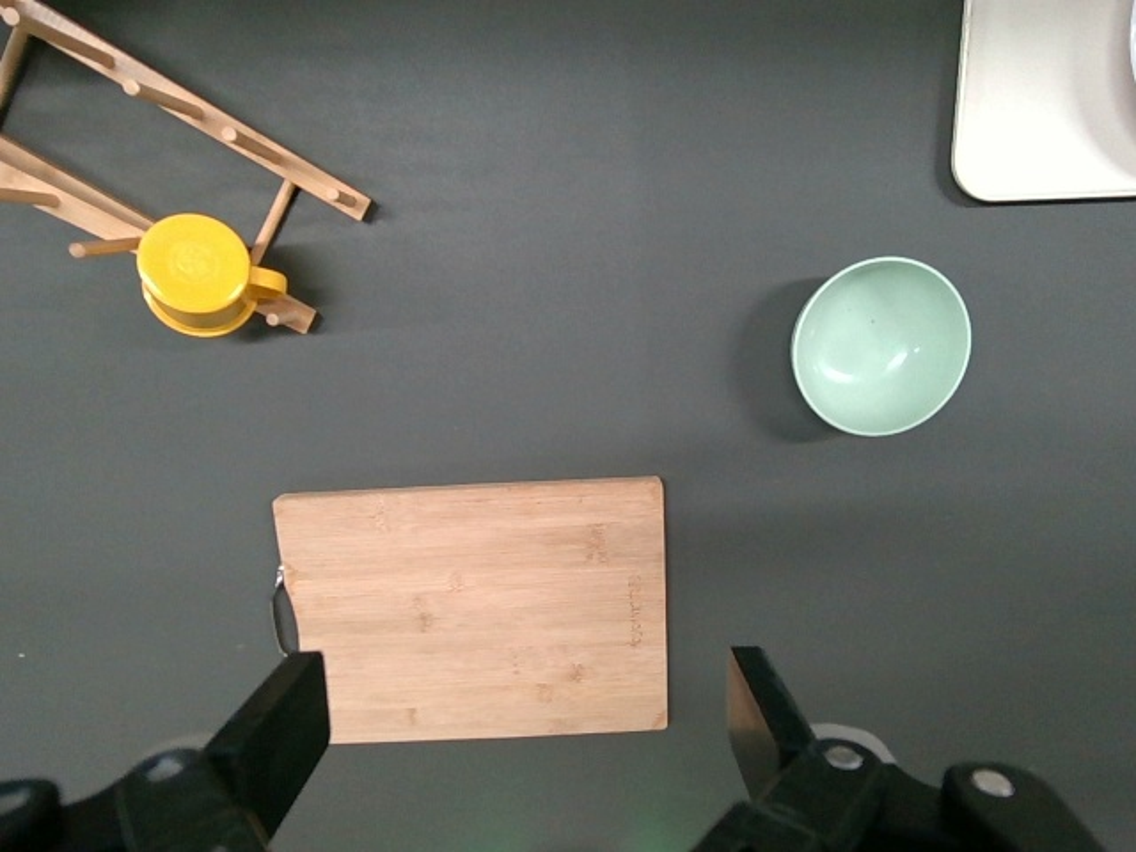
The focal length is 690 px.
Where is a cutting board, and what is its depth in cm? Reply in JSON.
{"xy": [467, 611], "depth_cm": 60.1}
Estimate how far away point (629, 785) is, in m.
0.655
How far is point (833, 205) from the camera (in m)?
0.542
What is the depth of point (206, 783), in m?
0.101
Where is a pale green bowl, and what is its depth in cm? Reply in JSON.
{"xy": [881, 338], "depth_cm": 55.2}
